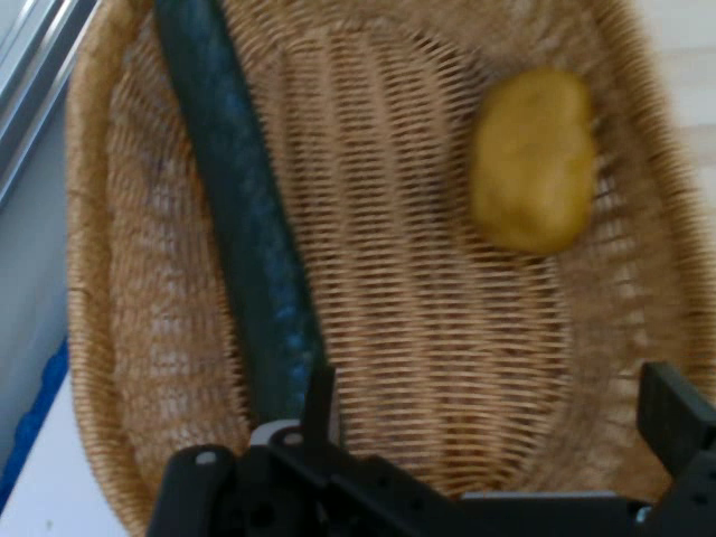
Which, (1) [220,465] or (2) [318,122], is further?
(2) [318,122]

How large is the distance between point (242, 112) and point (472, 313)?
14.7cm

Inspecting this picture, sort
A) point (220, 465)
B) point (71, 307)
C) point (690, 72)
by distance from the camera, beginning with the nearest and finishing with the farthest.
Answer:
point (220, 465) < point (71, 307) < point (690, 72)

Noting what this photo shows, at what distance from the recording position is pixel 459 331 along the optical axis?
331 mm

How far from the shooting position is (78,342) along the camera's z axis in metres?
0.281

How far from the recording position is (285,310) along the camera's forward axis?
294mm

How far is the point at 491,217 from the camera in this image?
1.053 feet

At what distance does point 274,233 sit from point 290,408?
78 mm

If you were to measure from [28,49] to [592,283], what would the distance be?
0.354m

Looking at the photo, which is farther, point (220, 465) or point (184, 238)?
point (184, 238)

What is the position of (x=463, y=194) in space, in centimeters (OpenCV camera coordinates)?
(5.5, -3.9, 35.3)

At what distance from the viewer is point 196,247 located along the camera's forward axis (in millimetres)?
342

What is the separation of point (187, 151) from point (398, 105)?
116 millimetres

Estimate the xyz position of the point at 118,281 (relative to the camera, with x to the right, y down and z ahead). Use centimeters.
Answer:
(-10.9, 0.6, 30.9)

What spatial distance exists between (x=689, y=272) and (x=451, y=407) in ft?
0.393

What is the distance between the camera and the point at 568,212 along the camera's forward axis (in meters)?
0.308

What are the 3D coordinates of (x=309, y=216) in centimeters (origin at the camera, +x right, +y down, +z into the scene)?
(-2.6, -2.7, 35.4)

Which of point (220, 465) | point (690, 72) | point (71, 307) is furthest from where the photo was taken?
point (690, 72)

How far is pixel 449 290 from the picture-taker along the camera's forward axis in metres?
0.339

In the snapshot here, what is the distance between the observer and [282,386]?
28.8cm

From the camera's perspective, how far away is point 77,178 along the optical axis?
0.305 meters

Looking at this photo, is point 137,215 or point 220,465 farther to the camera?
point 137,215

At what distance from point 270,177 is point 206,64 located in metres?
0.060
